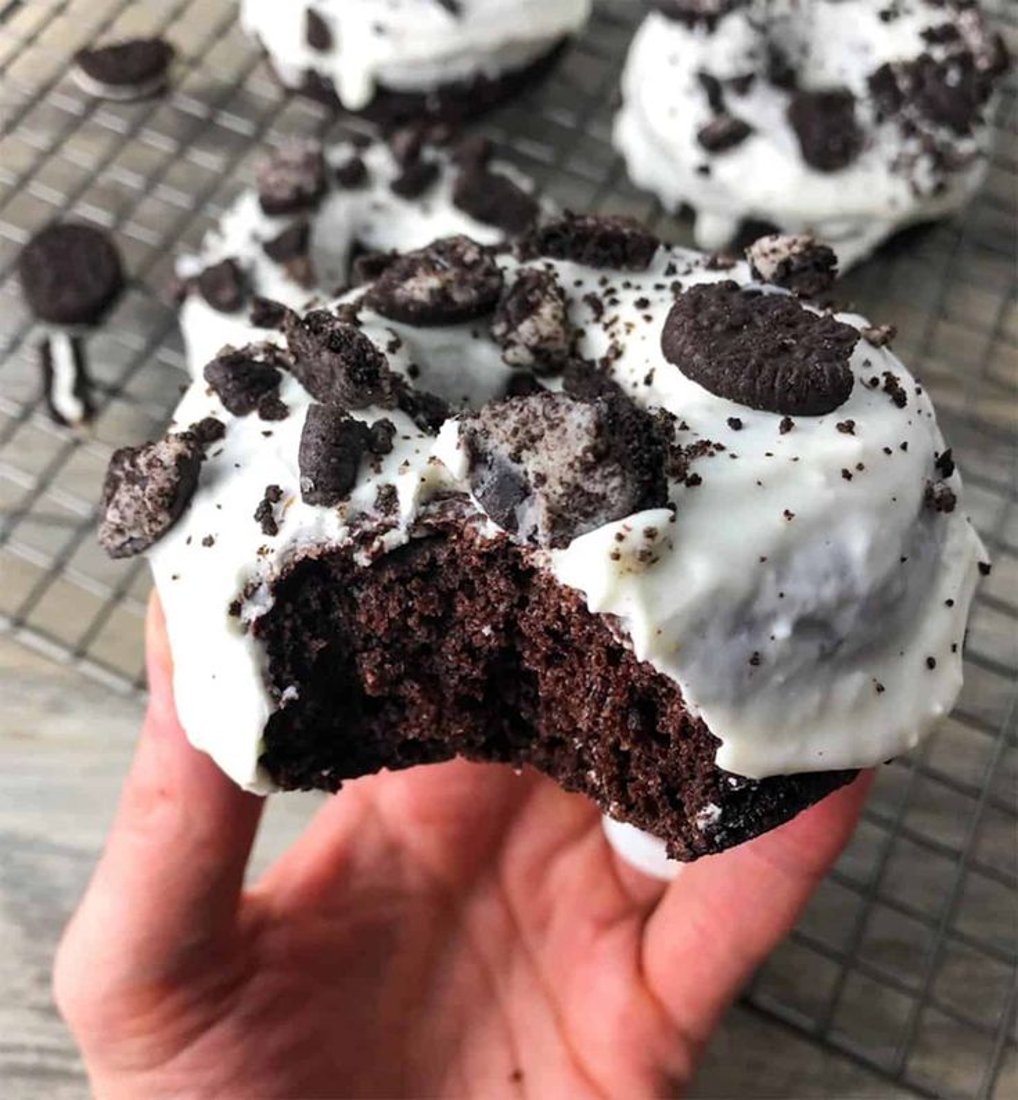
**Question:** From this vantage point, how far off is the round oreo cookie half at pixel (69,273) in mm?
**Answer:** 507 mm

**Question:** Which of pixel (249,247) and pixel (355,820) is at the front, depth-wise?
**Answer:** Pixel (355,820)

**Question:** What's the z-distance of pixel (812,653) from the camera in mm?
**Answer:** 326 mm

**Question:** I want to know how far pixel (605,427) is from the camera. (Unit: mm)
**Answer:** 313 mm

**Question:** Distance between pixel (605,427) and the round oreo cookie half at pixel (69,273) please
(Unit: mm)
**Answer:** 235 mm

